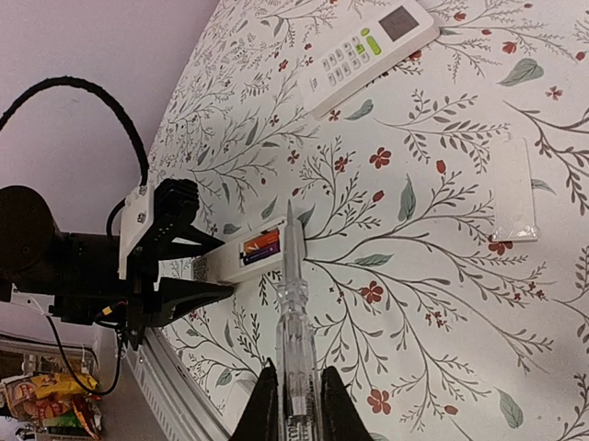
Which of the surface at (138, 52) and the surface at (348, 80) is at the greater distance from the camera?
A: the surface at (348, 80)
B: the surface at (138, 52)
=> B: the surface at (138, 52)
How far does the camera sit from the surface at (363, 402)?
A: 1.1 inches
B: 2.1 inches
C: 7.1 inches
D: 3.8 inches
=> C: 7.1 inches
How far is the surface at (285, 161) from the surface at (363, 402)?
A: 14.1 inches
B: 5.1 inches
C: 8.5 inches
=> C: 8.5 inches
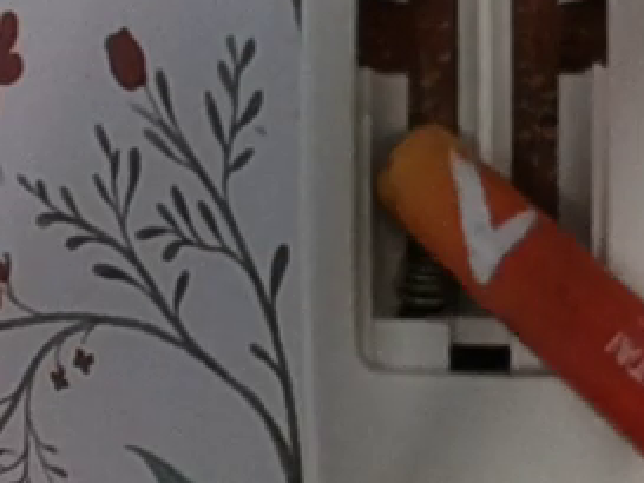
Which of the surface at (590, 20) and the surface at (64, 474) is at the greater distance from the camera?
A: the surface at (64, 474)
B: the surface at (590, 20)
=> A: the surface at (64, 474)
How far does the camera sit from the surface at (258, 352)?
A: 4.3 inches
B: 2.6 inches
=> A: 4.3 inches
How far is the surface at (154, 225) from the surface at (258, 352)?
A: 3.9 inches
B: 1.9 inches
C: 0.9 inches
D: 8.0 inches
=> C: 0.9 inches
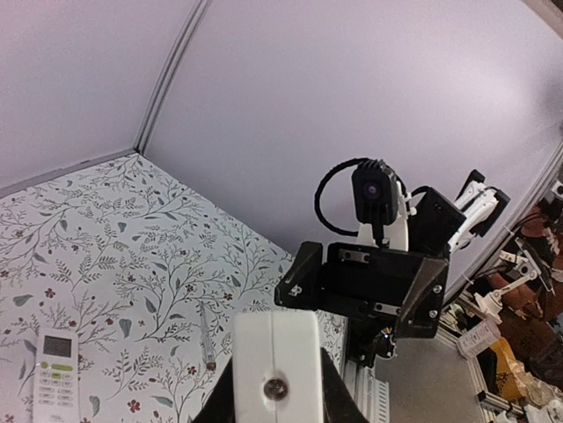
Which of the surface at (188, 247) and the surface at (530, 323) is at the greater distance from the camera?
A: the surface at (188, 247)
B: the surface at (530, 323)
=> B: the surface at (530, 323)
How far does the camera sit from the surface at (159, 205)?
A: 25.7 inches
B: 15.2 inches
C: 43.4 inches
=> A: 25.7 inches
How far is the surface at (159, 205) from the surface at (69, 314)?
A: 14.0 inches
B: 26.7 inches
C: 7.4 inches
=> A: 14.0 inches
